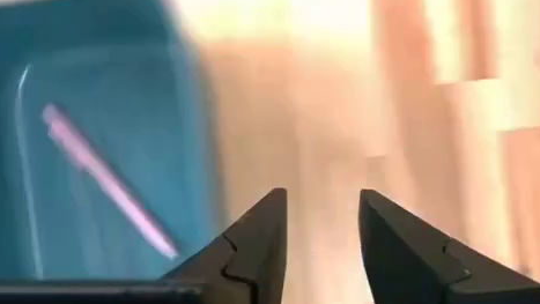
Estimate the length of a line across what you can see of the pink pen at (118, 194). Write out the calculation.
Real span ≈ 14.9 cm
Edges: (44, 110), (174, 258)
Apparent span = √((174 - 44)² + (258 - 110)²) = 197 px
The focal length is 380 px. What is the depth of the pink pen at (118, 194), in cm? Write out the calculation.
Depth = focal length · real span / apparent span = 380 · 14.9 / 197 = 28.7 cm
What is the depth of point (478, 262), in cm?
6.5
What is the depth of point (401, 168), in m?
0.28
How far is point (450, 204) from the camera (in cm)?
28.3
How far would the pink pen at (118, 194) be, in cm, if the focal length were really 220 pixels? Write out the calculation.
Depth = focal length · real span / apparent span = 220 · 14.9 / 197 = 16.6 cm
